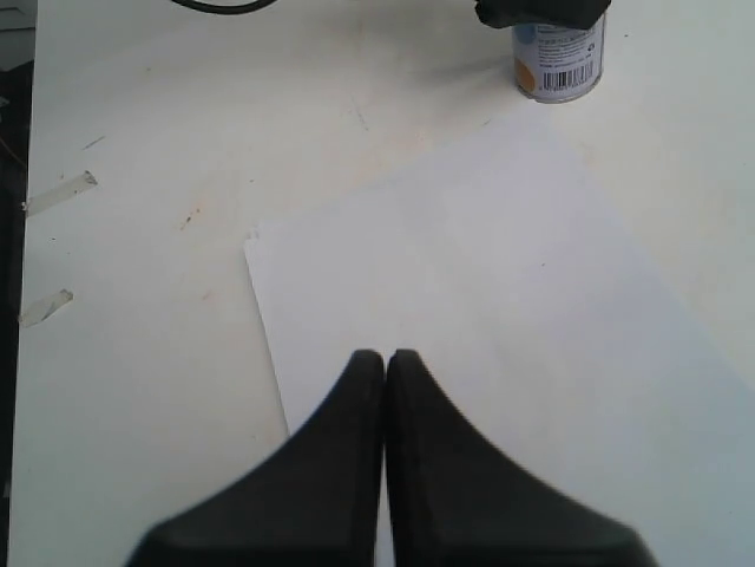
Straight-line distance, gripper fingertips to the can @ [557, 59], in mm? 322 millimeters
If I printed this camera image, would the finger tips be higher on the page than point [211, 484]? Yes
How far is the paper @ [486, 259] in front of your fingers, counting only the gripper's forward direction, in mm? 231 millimeters
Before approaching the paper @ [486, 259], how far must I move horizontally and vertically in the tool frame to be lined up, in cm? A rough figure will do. Right 7 centimeters / down 5 centimeters
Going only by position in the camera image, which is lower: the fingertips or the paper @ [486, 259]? The fingertips
